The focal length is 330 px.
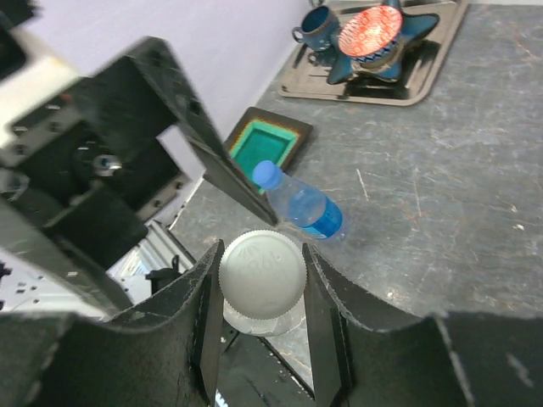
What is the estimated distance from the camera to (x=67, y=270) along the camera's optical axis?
165 mm

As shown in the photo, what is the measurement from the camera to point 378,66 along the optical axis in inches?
24.22

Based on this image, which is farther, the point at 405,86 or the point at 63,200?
the point at 405,86

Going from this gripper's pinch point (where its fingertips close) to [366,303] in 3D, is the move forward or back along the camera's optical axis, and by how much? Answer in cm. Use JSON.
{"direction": "back", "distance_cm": 6.7}

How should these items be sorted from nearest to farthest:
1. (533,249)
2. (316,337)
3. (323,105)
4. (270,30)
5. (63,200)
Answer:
(316,337), (63,200), (533,249), (323,105), (270,30)

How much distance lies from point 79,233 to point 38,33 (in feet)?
1.80

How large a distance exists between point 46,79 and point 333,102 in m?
0.58

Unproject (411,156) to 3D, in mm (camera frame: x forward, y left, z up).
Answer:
(545, -234, 79)

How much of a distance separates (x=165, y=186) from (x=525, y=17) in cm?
64.0

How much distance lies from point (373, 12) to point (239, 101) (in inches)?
14.90

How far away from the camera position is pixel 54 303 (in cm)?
44.7

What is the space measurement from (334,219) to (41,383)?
0.48 m

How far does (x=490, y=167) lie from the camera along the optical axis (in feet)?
1.55

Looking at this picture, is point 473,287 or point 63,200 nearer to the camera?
point 63,200

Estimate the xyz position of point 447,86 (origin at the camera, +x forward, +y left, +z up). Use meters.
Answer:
(0.558, -0.301, 0.199)

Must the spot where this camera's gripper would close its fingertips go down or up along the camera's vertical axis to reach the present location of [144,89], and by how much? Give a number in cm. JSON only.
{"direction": "up", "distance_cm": 8.8}

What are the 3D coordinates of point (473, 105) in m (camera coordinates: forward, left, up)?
(0.522, -0.323, 0.157)

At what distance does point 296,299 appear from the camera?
4.66 inches

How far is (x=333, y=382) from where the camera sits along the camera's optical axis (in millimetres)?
78

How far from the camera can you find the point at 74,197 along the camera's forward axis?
199 mm

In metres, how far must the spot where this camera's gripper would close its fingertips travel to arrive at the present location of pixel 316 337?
0.05

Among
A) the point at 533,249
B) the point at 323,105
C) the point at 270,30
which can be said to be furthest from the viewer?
the point at 270,30

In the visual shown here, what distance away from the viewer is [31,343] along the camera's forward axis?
0.105 feet

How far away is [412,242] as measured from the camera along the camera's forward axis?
1.611 ft

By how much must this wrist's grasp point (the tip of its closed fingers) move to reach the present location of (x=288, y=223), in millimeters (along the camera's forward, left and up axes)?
(477, -38, -16)

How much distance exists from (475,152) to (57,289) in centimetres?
63.5

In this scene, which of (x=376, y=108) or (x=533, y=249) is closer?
(x=533, y=249)
